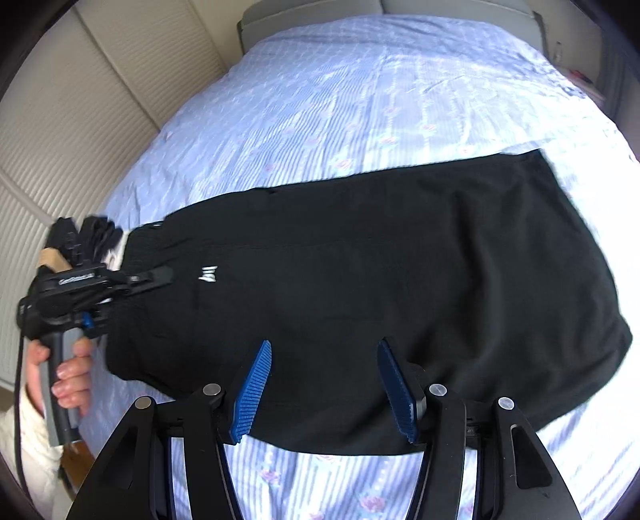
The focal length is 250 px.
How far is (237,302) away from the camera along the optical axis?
0.226 m

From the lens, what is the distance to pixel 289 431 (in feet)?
0.551

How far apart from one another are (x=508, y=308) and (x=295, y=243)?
20.2 centimetres

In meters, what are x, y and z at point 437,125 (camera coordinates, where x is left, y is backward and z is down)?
(-0.159, -0.272, -0.209)

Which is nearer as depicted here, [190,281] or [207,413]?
[207,413]

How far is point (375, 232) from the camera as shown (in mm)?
219

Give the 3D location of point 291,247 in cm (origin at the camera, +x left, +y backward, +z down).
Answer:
(3.1, -23.8, -2.7)

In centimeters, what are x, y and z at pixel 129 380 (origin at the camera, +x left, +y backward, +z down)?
(26.2, -23.3, 14.3)

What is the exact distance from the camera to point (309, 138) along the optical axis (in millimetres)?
320

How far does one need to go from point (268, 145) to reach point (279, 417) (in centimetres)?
36.5

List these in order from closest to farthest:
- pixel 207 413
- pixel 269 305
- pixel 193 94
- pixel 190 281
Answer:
pixel 207 413
pixel 269 305
pixel 190 281
pixel 193 94

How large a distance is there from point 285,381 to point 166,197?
41.0 centimetres

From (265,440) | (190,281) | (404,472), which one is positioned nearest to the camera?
(404,472)

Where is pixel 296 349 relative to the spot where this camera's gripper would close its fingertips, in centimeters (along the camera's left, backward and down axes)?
(2.3, -6.6, 2.5)

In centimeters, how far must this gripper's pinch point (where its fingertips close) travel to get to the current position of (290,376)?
8.1

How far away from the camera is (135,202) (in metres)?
0.444

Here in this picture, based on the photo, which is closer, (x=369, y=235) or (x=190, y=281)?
(x=369, y=235)

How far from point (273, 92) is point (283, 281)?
1.711 feet

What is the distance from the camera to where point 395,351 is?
0.097 metres

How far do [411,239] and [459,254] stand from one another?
4.6 cm

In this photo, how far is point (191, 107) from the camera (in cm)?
70.3

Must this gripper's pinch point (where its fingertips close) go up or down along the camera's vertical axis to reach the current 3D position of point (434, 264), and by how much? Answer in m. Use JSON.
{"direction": "up", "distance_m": 0.045}

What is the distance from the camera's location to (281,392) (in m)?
0.186

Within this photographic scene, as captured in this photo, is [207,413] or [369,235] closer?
[207,413]

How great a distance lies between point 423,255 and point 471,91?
39.3cm

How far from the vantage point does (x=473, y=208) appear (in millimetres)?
206

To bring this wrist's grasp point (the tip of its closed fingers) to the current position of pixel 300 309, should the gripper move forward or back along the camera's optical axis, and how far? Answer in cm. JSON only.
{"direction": "forward", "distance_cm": 7.8}
